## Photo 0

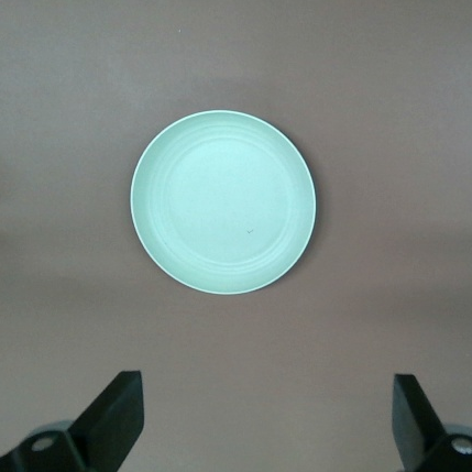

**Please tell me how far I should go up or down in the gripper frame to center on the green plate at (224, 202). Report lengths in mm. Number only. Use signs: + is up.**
48

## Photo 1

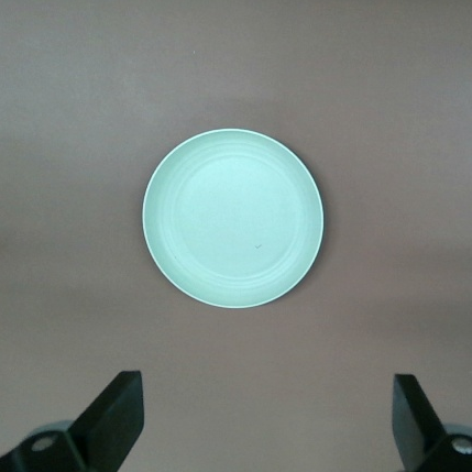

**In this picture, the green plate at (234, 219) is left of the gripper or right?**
left

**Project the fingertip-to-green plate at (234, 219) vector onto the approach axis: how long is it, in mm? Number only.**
391

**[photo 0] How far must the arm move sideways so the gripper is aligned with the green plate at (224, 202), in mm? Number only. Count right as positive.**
-80

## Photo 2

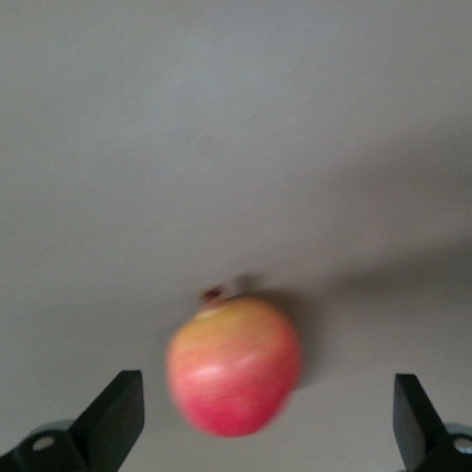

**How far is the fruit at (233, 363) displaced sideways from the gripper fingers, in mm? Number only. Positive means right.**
-23

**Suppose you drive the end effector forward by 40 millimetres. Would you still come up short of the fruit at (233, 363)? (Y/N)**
Y

